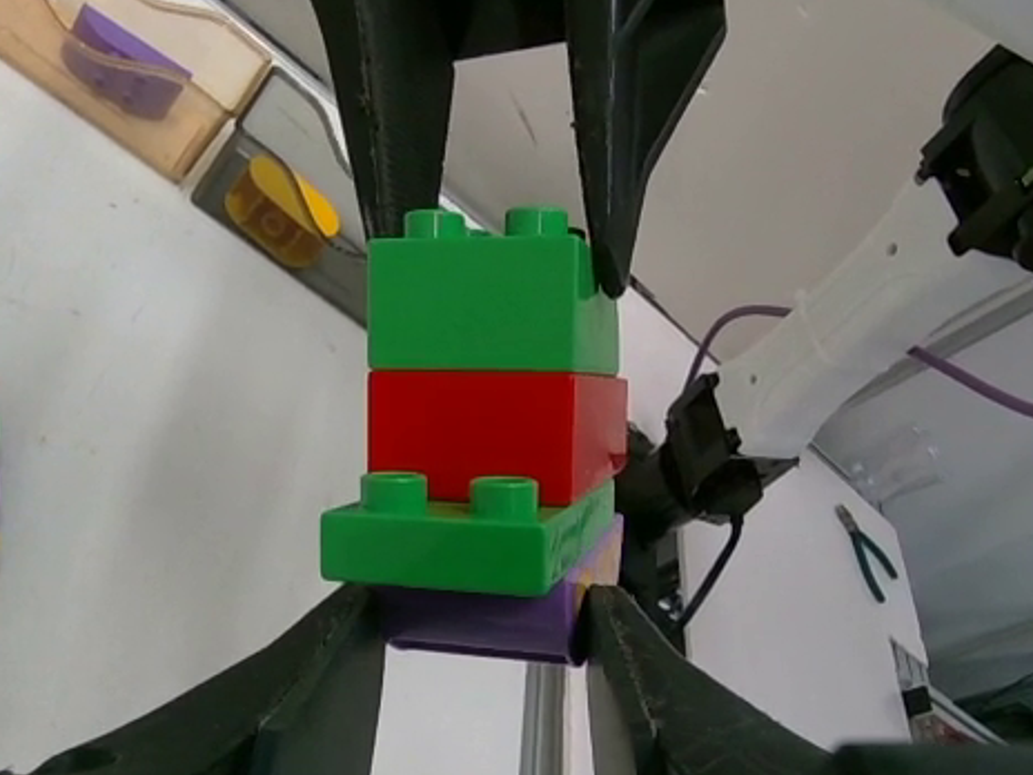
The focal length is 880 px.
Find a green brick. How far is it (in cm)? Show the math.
Pixel: (459, 297)
Opposite edges: (493, 237), (493, 368)
Apparent span = 368 - 237 = 131 px
Actual span: about 1.8 cm
Depth = focal length * actual span / apparent span = 880 * 1.8 / 131 = 12.1 cm
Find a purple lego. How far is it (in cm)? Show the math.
Pixel: (99, 41)
Opposite edges: (101, 94), (138, 39)
Apparent span = sqrt((138 - 101)^2 + (94 - 39)^2) = 66 px
Actual span: about 3.9 cm
Depth = focal length * actual span / apparent span = 880 * 3.9 / 66 = 52.0 cm
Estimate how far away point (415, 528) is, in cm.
11.7
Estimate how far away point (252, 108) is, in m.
0.506
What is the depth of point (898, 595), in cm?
106.4
